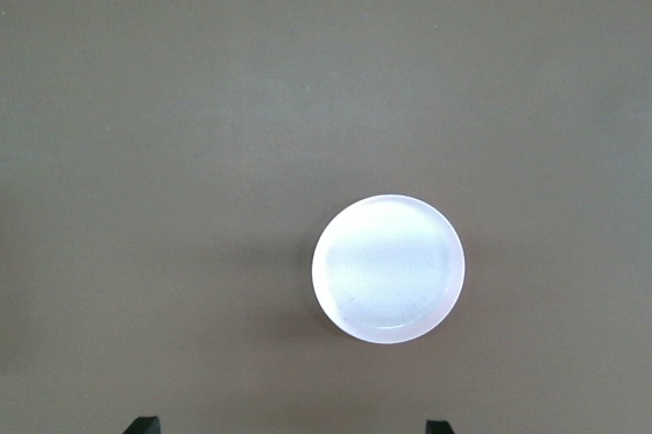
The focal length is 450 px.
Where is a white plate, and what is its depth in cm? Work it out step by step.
Location: (387, 271)
Edge pixels: (312, 268), (463, 268)
Span in the image = 463 - 312 = 151 px
Physical span ≈ 18.5 cm
Depth = focal length · physical span / span in the image = 450 · 18.5 / 151 = 55.1 cm
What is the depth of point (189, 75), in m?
0.518
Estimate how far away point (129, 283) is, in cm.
56.8
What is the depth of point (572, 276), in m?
0.566
